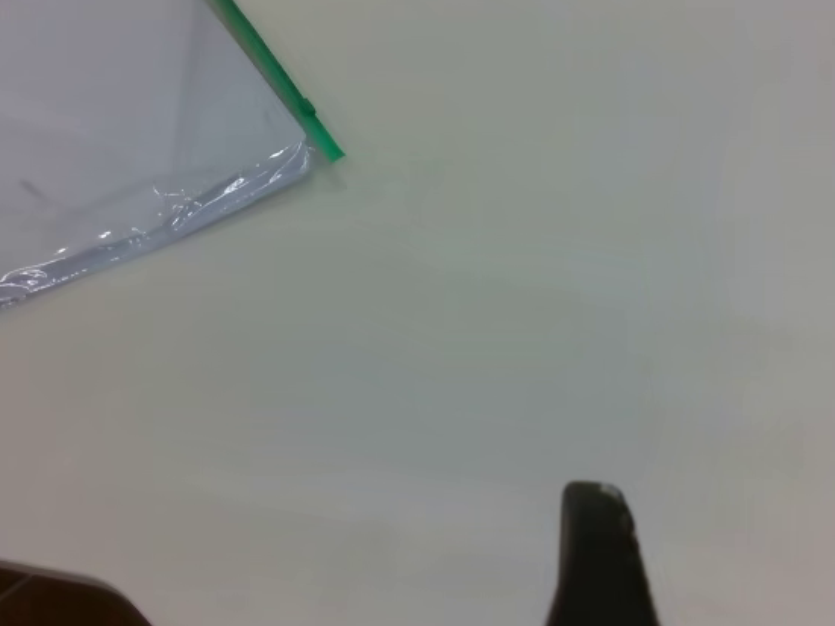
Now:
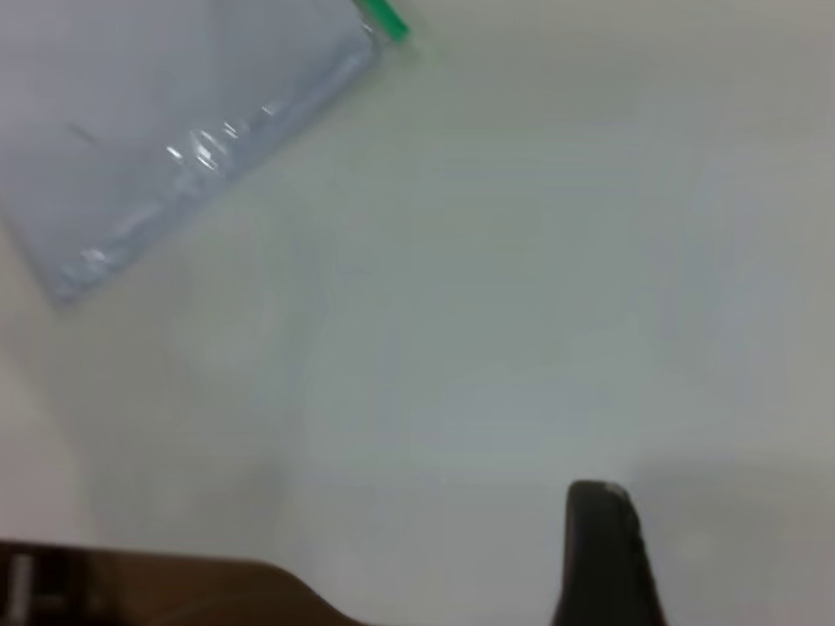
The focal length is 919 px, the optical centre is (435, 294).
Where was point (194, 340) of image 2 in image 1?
[92, 366]
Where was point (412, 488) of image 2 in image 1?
[274, 525]
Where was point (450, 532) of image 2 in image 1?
[303, 571]
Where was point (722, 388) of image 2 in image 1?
[568, 471]
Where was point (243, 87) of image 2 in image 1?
[193, 173]
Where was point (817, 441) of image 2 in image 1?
[645, 526]
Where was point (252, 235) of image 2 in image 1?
[171, 287]
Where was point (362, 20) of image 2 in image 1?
[306, 145]
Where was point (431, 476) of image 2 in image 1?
[293, 516]
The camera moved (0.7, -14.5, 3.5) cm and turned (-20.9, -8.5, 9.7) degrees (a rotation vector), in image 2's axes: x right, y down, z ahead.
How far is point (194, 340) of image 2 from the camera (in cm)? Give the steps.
In image 1: (92, 366)
Lens distortion: small
Corrected for the turn = (92, 366) rotated by (20.9, 8.5, -9.7) degrees = (222, 74)
Parallax in y = 74 - 340 = -266 px
Pixels from centre = 74 - 294 = -220 px
Depth = (focal length * move down - pixels from centre * move ahead) / parallax = (919 * (-14.5) - (-220) * 3.5) / (-266) = (-13325.5 - (-770)) / (-266) = -12555.5 / (-266) = 47.2 cm
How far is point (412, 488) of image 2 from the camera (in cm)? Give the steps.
In image 1: (274, 525)
Lens distortion: small
Corrected for the turn = (274, 525) rotated by (20.9, 8.5, -9.7) degrees = (427, 196)
Parallax in y = 196 - 488 = -292 px
Pixels from centre = 196 - 294 = -98 px
Depth = (focal length * move down - pixels from centre * move ahead) / parallax = (919 * (-14.5) - (-98) * 3.5) / (-292) = (-13325.5 - (-343)) / (-292) = -12982.5 / (-292) = 44.5 cm
